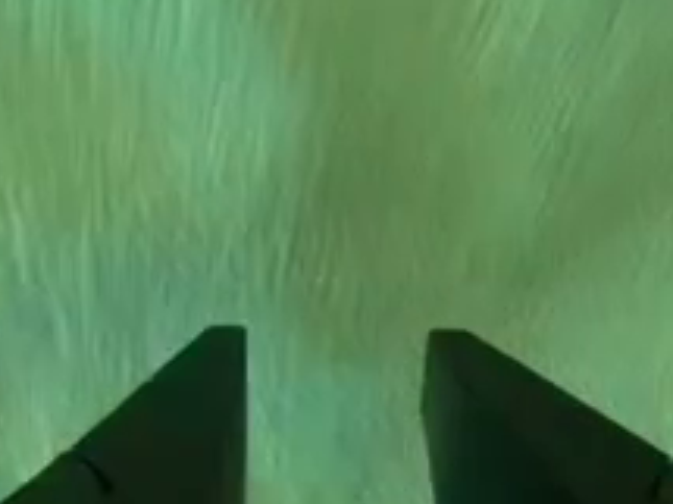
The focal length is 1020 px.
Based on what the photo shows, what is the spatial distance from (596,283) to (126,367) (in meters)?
0.06

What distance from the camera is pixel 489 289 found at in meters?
0.13

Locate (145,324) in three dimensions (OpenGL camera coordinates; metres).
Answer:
(-0.023, -0.008, -0.118)

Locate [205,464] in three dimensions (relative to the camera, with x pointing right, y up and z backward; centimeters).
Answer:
(-1.0, -1.5, -7.4)

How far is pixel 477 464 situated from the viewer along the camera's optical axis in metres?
0.09

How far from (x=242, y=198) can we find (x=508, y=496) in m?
0.05

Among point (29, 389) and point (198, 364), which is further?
point (29, 389)

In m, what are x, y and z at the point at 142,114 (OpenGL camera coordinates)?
(-0.021, 0.015, -0.109)

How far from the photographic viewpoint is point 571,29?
0.386 ft

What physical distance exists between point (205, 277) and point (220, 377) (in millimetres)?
28

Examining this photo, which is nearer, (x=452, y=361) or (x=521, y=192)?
(x=452, y=361)

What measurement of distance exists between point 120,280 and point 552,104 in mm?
54

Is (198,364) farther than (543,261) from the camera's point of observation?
No

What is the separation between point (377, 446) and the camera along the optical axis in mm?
131

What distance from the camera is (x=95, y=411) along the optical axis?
0.394 ft

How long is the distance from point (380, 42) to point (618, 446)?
5.3 centimetres

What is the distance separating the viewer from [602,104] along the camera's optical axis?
12.2 cm

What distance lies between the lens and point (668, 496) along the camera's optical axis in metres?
0.07

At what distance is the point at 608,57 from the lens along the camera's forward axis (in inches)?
4.72

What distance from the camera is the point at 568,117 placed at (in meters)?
0.12
